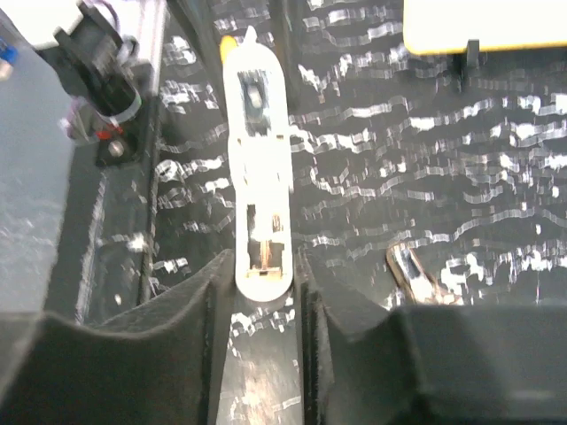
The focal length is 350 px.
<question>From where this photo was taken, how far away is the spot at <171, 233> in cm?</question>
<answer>41.6 centimetres</answer>
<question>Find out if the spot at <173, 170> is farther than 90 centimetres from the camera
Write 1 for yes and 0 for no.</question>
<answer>0</answer>
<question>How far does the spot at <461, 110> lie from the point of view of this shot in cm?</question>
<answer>41.9 centimetres</answer>
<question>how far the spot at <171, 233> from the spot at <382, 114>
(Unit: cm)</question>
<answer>29.8 centimetres</answer>
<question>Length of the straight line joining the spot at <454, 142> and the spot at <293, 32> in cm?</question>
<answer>31.3 centimetres</answer>
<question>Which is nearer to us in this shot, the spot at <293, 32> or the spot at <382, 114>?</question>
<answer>the spot at <293, 32></answer>
